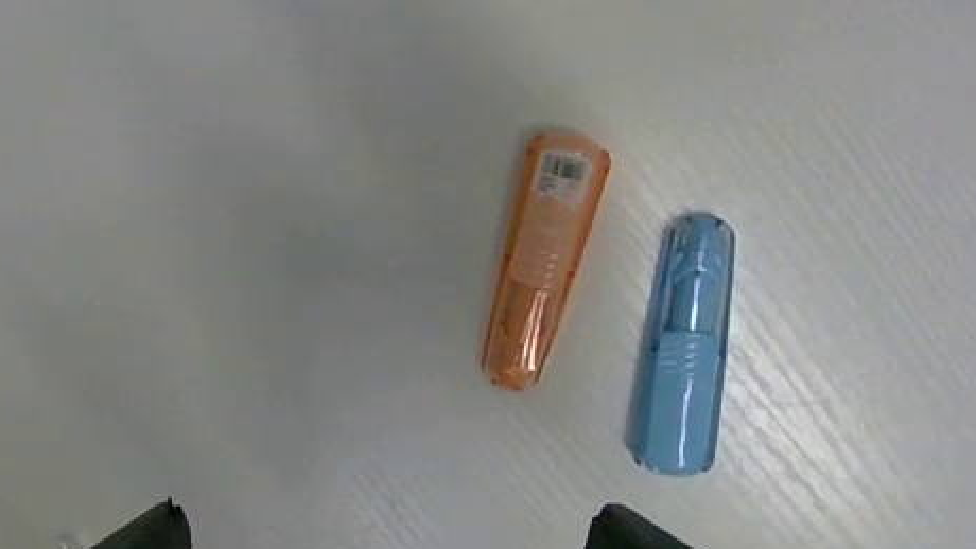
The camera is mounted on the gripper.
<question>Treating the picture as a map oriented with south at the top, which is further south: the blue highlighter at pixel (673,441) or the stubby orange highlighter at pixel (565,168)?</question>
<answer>the stubby orange highlighter</answer>
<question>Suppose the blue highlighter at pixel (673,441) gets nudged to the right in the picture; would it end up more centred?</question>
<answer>no</answer>
